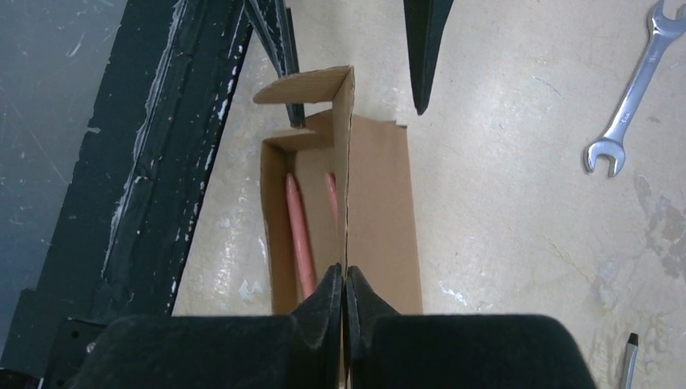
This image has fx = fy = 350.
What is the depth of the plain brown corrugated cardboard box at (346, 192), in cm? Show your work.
Physical size ≈ 13.0 cm
Edges: (262, 200), (411, 187)
Apparent size = √((411 - 262)² + (200 - 187)²) = 150 px
Distance = focal length × physical size / apparent size = 350 × 13.0 / 150 = 30.3 cm
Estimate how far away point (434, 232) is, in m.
0.304
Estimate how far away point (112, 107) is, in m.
0.304
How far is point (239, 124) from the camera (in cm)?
31.2
